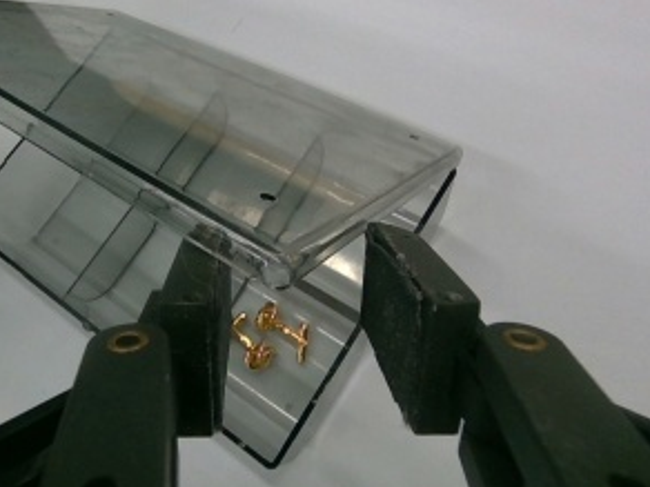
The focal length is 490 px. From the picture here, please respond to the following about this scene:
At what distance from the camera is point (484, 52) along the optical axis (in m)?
0.252

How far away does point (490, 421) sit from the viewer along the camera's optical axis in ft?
0.233

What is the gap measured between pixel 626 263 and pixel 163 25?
0.908 ft

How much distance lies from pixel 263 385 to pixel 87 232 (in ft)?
0.407

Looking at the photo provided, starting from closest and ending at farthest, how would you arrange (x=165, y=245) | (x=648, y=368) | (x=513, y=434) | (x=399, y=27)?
(x=513, y=434)
(x=648, y=368)
(x=165, y=245)
(x=399, y=27)

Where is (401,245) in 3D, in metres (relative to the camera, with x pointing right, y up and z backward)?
(0.014, 0.000, -0.090)

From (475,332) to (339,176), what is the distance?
5.9 cm

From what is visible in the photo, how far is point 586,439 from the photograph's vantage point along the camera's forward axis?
5.5cm

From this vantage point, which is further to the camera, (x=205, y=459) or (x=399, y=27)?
(x=399, y=27)

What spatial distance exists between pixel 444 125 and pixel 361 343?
0.112 m

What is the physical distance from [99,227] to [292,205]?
0.599 ft

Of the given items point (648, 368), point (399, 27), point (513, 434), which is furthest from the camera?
point (399, 27)

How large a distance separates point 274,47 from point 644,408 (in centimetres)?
23.7

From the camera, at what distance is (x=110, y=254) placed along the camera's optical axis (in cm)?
23.2

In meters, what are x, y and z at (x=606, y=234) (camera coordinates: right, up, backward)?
(0.114, 0.004, -0.210)

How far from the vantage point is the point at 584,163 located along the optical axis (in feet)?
0.732

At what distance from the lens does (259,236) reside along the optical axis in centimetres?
8.1

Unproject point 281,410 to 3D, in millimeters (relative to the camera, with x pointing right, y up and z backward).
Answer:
(-18, -68, -195)

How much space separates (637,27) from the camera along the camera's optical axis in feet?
0.805

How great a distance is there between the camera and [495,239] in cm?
21.5

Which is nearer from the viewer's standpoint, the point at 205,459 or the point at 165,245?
the point at 205,459

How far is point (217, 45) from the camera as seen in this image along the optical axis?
279 mm

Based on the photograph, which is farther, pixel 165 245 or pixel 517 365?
pixel 165 245
